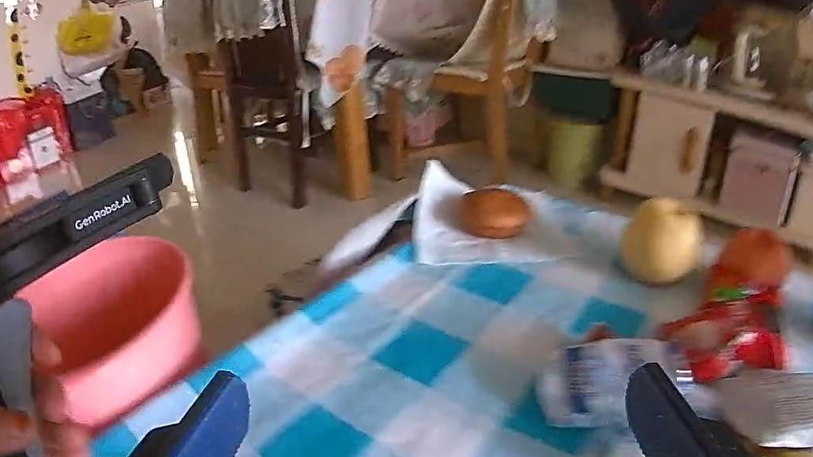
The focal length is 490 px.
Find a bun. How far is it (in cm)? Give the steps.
Location: (496, 212)
Edge pixels: (455, 214), (532, 214)
Size in the image = 532 - 455 = 77 px
True size ≈ 8.0 cm
Depth = focal length × true size / size in the image = 490 × 8.0 / 77 = 50.9 cm
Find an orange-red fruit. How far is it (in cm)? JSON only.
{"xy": [755, 252], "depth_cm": 37.3}
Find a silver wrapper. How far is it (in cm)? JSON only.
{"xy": [811, 408], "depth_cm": 22.1}
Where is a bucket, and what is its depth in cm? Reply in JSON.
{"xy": [126, 324], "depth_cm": 42.9}
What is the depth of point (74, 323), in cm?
38.8
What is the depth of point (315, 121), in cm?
153.1
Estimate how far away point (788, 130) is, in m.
1.17
